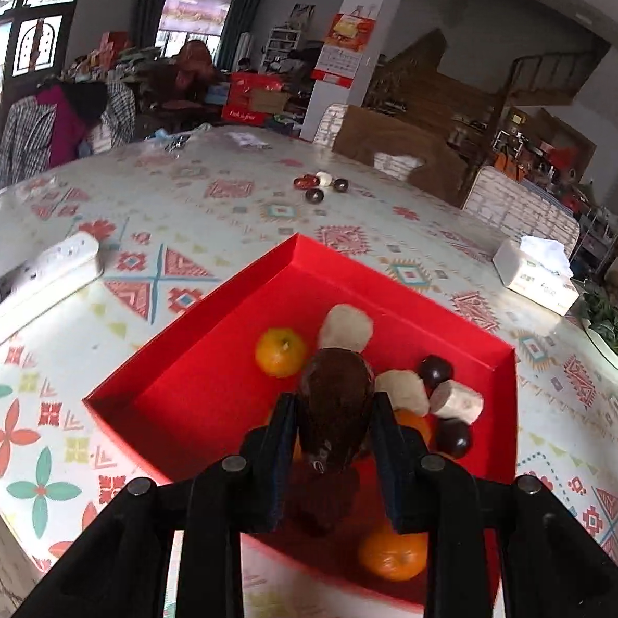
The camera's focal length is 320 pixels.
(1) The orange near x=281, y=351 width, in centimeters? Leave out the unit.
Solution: 3.2
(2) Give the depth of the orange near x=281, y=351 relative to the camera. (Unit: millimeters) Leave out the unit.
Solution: 196
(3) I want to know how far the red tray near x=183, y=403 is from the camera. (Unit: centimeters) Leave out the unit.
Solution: 17.5
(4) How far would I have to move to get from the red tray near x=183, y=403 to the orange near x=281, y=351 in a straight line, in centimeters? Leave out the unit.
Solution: 7.0
